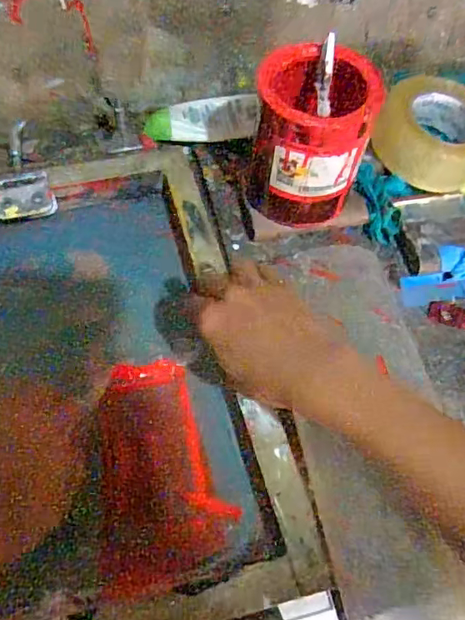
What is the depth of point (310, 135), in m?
0.495
